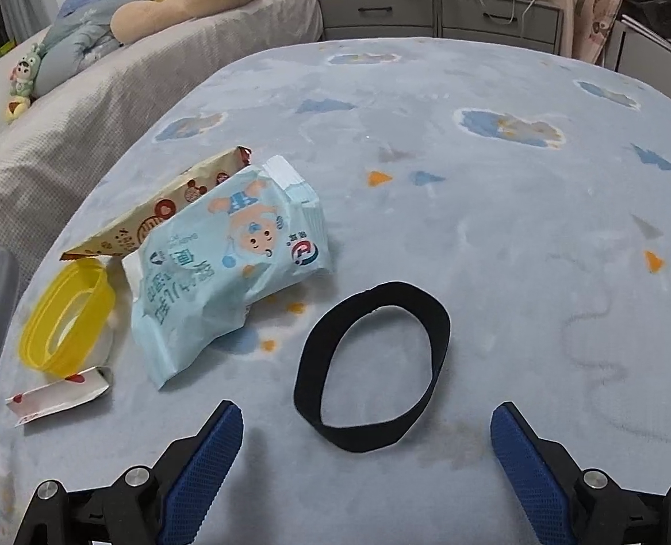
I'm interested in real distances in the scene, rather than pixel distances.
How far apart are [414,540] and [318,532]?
3.2 cm

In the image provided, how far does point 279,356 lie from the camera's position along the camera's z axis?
0.140 meters

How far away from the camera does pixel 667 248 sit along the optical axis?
140 mm

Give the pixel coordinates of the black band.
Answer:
(372, 366)

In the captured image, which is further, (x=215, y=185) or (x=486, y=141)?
(x=486, y=141)

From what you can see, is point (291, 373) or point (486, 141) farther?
point (486, 141)

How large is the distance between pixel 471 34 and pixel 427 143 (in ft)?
4.125

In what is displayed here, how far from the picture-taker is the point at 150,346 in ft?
0.459

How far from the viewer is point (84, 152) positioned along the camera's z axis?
46.9 cm

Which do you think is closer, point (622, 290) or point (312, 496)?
point (312, 496)

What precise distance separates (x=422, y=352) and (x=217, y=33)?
92.3cm

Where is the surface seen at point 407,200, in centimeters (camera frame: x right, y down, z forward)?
(3.9, -4.0, 18.8)

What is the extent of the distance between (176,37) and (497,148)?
0.788 m

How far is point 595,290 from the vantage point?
0.438 ft

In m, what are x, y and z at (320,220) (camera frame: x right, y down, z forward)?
(-0.007, -0.023, 0.157)

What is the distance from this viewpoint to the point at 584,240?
153mm

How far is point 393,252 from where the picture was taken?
0.165 m

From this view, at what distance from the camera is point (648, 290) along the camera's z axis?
127 mm
